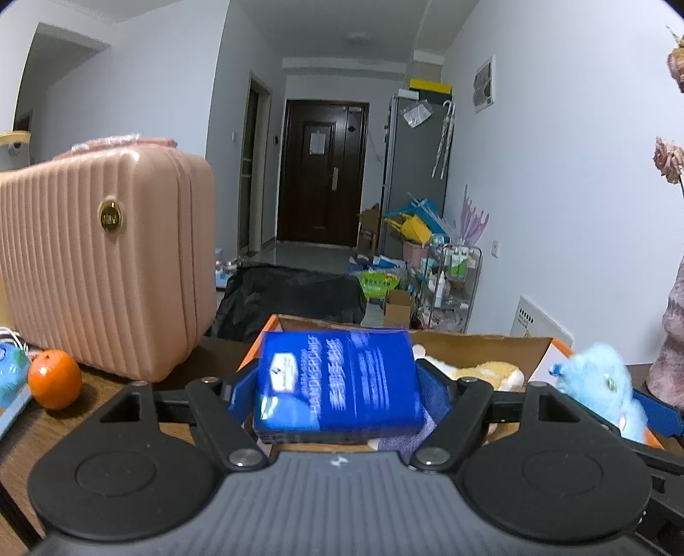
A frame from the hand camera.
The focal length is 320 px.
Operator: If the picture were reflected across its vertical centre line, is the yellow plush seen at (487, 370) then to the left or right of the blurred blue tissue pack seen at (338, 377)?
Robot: left
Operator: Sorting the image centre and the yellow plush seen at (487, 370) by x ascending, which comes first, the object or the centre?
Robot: the centre
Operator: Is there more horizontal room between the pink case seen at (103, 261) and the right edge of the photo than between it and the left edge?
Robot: yes
